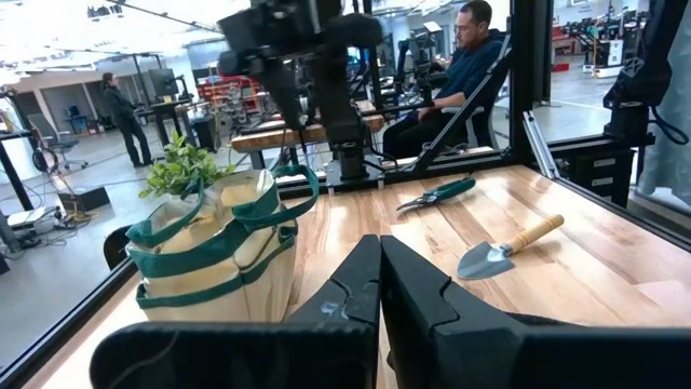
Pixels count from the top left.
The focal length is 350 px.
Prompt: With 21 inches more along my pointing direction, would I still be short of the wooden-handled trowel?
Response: no

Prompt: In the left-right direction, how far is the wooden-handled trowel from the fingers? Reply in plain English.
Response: From here, 7 inches to the right.

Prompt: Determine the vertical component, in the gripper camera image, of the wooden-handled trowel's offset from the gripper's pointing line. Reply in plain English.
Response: It's 7 inches down.

